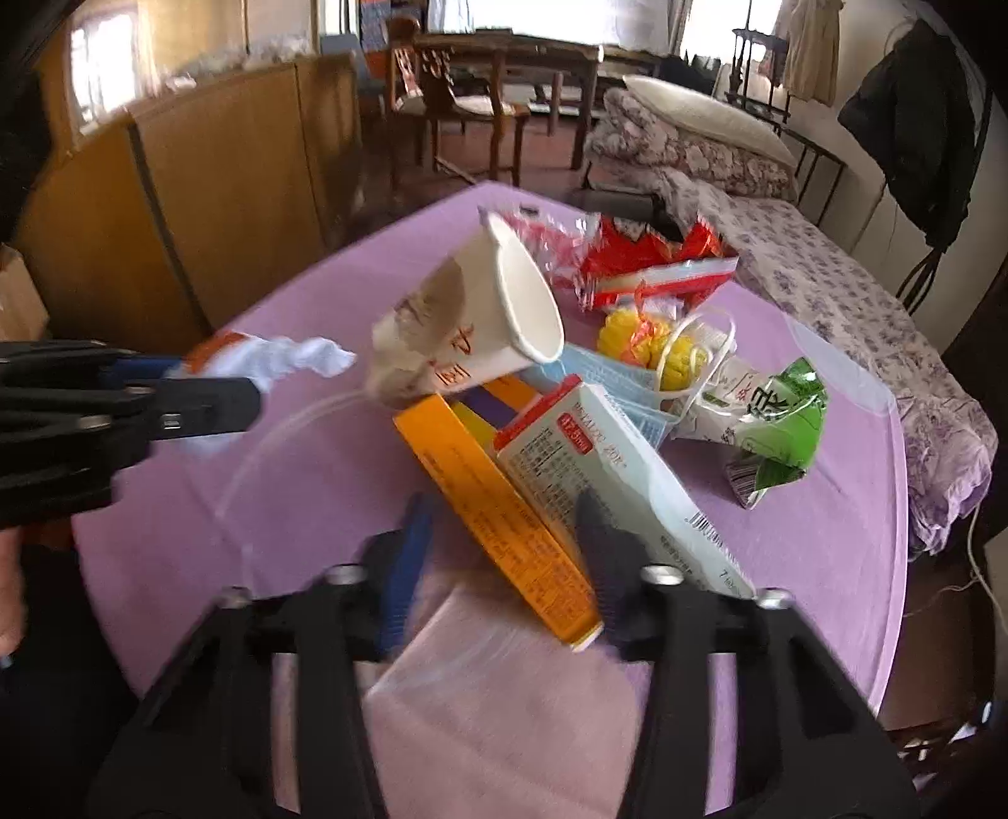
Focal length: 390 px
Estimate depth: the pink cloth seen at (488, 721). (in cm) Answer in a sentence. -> The range from the camera to the pink cloth seen at (488, 721) is 10.7 cm.
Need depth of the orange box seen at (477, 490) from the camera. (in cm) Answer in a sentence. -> The estimated depth of the orange box seen at (477, 490) from the camera is 13.3 cm.
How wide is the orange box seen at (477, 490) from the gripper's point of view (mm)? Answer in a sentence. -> Width-wise, the orange box seen at (477, 490) comes in at 21 mm.
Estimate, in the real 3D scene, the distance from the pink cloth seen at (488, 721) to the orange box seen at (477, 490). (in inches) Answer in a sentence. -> Measured in 3D, the distance from the pink cloth seen at (488, 721) to the orange box seen at (477, 490) is 3.5 in.
